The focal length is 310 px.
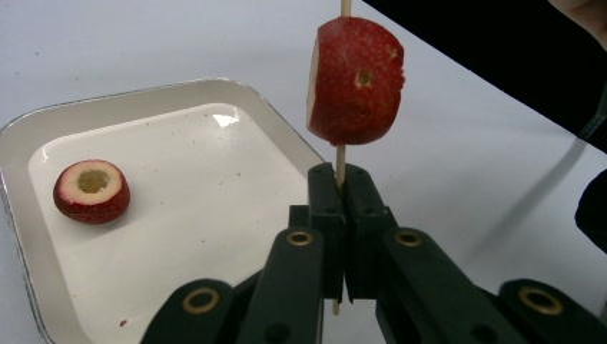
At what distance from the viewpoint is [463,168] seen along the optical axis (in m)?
0.263

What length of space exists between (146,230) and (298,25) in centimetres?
31.8

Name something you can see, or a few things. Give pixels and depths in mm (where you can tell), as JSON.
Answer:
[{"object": "tray", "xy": [178, 101], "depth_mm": 218}, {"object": "thin wooden skewer", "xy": [341, 162]}]

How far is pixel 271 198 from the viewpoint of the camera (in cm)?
18.9

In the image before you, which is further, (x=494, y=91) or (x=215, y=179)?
(x=494, y=91)

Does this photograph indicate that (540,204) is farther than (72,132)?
Yes

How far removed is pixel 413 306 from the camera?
5.5 cm

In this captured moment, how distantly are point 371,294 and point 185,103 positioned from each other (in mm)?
194

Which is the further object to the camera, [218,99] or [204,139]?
[218,99]

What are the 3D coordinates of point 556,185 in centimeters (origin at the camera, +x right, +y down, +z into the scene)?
(22.8, 1.2, 27.8)

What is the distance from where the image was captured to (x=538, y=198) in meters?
0.259

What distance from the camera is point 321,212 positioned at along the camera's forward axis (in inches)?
3.08

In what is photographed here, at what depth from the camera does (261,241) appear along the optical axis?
0.168 meters

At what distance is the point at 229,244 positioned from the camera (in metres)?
0.162

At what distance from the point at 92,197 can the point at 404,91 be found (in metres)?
0.298

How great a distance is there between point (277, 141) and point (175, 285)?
0.376ft

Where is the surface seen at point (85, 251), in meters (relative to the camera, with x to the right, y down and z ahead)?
(-0.101, 0.037, 0.142)

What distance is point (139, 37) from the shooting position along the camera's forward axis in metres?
0.278
